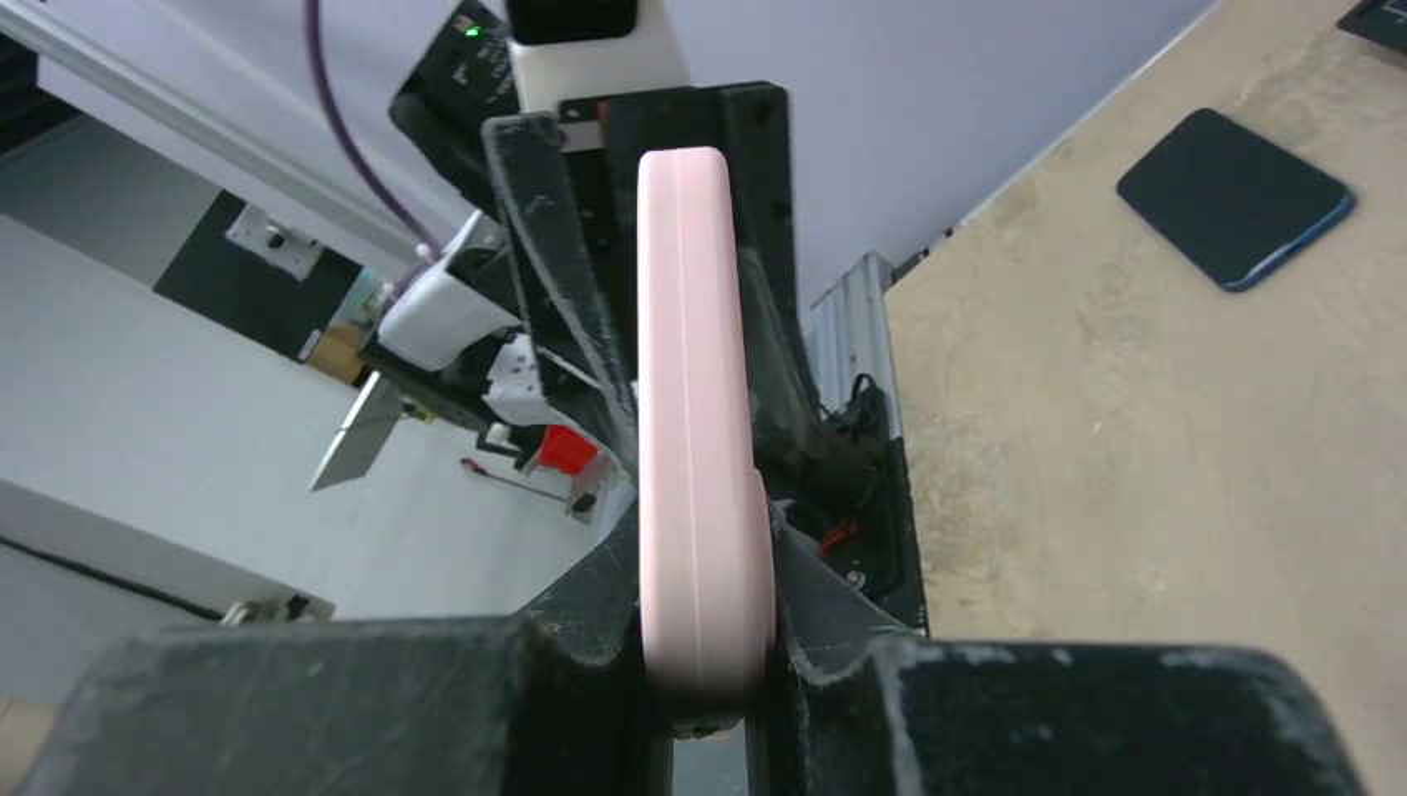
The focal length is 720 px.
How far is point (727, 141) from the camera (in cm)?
23.3
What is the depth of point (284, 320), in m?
1.15
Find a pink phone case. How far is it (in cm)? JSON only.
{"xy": [705, 534], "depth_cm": 7.5}
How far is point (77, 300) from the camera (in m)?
2.55
